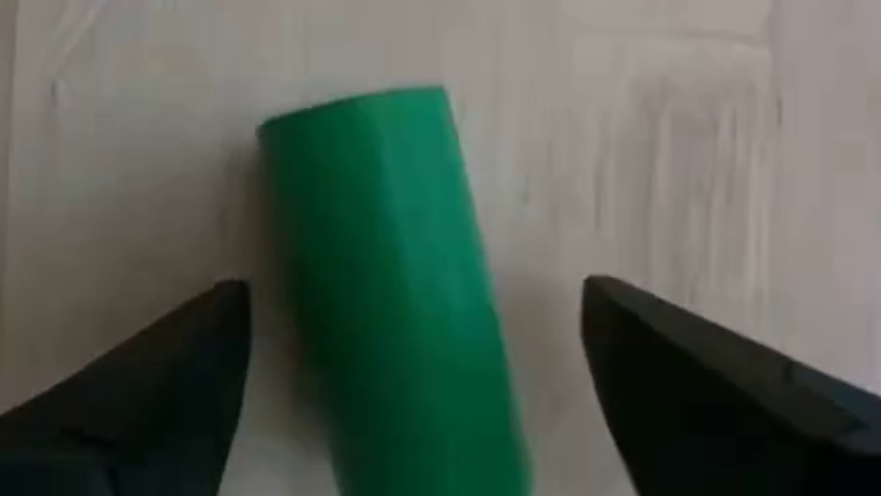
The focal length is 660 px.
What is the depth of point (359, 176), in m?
0.089
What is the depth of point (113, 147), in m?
0.106
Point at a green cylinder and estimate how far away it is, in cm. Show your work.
Location: (396, 303)
Edge pixels: (300, 342), (493, 299)
Span in pixels = sqrt((493 - 300)^2 + (342 - 299)^2) = 198 px
Physical span ≈ 2.9 cm
Distance from the camera = focal length * physical span / span in pixels = 660 * 2.9 / 198 = 9.7 cm
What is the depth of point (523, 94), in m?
0.120
